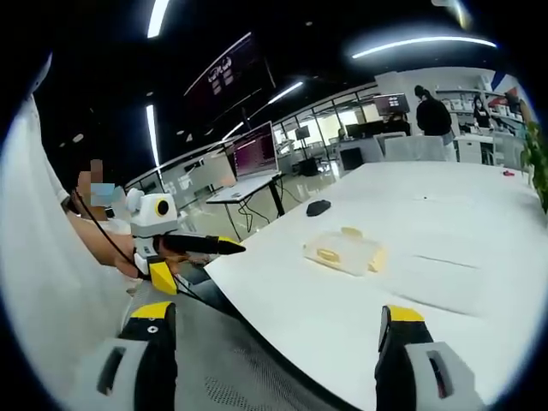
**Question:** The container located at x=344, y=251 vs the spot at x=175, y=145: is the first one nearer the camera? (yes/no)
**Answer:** yes

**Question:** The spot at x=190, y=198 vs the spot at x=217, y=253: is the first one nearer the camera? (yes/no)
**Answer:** no

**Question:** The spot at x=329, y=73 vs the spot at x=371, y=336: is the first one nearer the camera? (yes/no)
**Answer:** no

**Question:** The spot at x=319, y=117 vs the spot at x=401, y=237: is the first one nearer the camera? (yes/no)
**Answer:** no

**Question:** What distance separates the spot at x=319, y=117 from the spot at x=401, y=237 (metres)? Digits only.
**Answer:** 5.29

